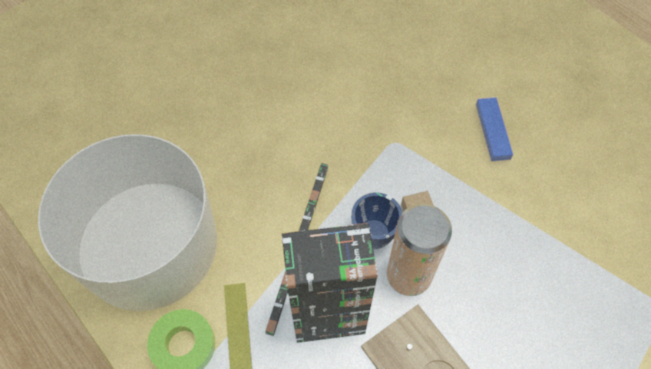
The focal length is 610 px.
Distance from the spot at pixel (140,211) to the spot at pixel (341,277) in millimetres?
335
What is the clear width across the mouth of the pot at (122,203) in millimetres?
167
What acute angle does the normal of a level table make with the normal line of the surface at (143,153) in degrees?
88
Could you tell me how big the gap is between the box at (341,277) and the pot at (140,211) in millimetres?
100
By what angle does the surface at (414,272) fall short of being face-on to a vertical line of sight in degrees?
90
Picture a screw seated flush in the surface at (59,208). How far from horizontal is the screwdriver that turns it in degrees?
2
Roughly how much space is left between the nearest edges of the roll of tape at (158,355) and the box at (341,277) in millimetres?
88
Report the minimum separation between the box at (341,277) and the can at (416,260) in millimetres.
36
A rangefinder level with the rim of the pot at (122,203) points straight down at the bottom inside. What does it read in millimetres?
102
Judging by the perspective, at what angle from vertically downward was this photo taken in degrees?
29
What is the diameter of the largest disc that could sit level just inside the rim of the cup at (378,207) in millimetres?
50
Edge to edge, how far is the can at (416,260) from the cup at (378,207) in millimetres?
8
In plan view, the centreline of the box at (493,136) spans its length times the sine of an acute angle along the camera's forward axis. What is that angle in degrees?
84
